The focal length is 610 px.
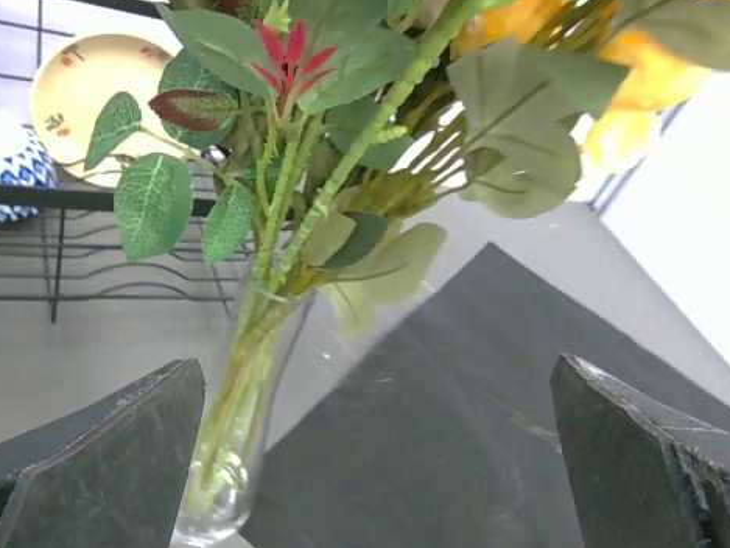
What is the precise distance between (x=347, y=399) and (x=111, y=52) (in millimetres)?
373

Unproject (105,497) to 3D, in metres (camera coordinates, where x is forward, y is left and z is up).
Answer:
(0.097, 0.042, -0.036)

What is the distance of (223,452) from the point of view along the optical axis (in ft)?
1.12

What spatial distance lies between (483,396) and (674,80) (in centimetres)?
42.0

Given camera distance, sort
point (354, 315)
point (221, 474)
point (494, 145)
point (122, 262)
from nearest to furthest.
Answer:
point (494, 145), point (354, 315), point (221, 474), point (122, 262)

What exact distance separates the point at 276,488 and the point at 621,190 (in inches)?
33.46

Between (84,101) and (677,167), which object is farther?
(677,167)

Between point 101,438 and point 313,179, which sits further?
point 313,179

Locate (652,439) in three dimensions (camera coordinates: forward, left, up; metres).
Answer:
(0.093, -0.045, -0.026)

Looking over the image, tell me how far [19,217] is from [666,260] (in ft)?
2.92

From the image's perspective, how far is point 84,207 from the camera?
36.5cm

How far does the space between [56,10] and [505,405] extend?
1.830ft

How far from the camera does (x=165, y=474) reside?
0.406 feet

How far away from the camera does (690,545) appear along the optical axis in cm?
8.1

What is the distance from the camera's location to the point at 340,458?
46.7cm

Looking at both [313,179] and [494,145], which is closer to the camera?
[494,145]

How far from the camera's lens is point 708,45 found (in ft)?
0.59

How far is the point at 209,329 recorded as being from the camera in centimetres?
51.9

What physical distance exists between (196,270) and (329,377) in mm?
159

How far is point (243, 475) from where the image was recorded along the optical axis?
0.36 m

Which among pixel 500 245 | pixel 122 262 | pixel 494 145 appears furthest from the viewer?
pixel 500 245

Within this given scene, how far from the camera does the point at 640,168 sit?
1015 millimetres

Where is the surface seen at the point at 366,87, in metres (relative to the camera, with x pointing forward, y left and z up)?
(0.186, -0.001, 0.056)
